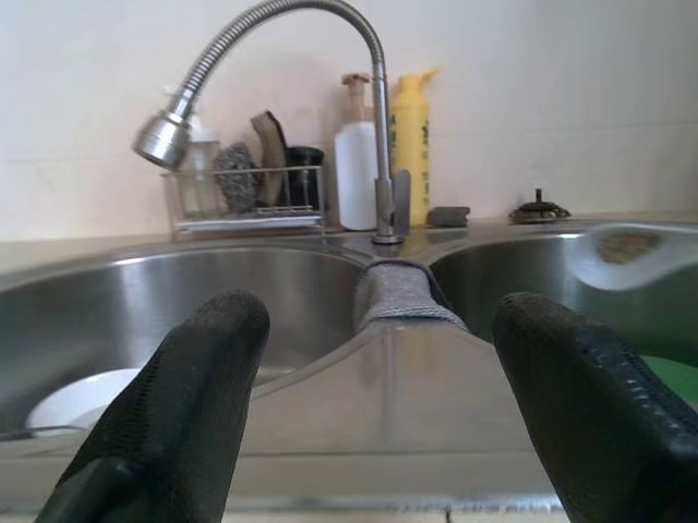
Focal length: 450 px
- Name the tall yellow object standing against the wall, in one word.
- Bottle
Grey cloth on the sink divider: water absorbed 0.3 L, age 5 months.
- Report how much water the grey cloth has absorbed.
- The grey cloth has absorbed 0.3 L of water.
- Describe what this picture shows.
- A gripper with two dark fingers is open in front of a stainless steel double sink, with a flexible metal faucet, a grey cloth on the divider, a wire rack of cleaning items and pump bottles along the wall.
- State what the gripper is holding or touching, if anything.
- Nothing, its jaws are empty.
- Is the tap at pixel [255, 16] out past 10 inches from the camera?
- Yes.
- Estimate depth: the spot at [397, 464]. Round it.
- 6 inches.
